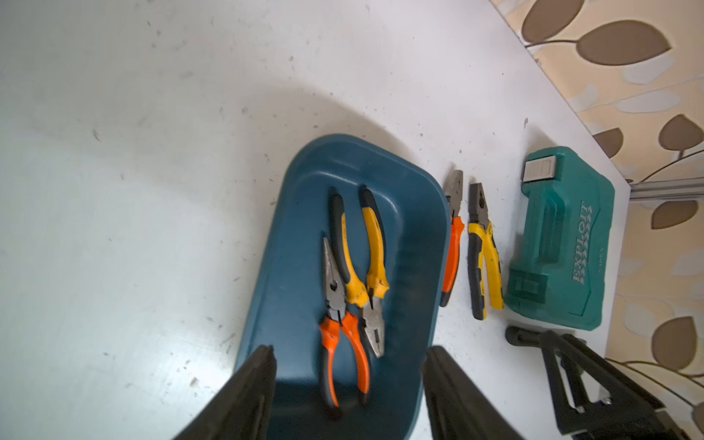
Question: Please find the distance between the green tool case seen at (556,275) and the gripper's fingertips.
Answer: Distance is 38.0 cm.

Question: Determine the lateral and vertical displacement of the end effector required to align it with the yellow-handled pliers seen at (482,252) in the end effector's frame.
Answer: Shift 18.0 cm right and 10.4 cm down.

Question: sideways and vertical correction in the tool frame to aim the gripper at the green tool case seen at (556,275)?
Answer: The gripper should go 28.7 cm right and 13.4 cm down.

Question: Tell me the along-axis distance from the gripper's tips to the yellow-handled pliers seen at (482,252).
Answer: Estimated 21.9 cm.

